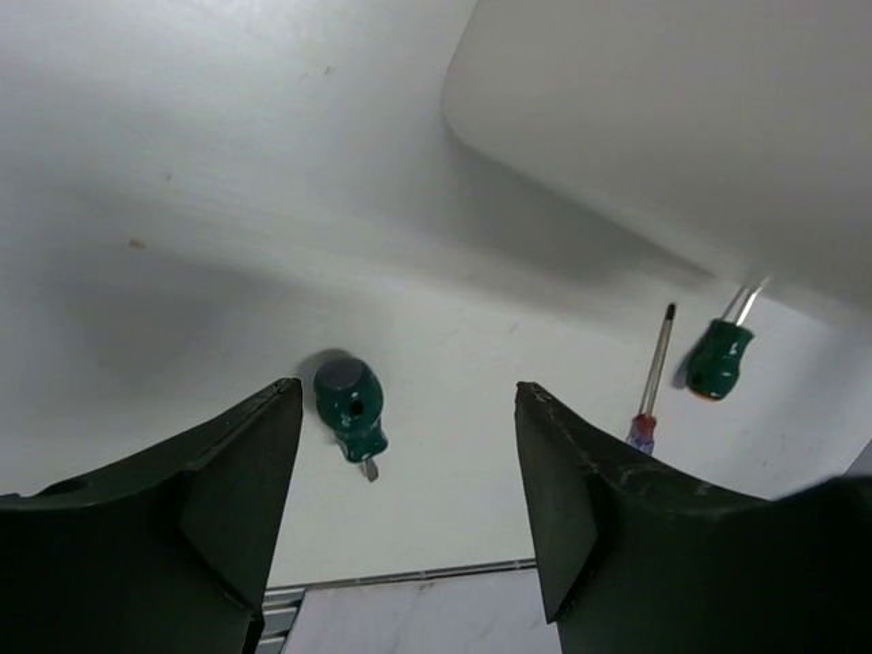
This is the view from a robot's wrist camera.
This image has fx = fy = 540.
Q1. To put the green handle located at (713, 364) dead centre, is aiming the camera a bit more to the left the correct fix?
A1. no

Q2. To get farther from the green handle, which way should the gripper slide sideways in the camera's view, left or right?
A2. left

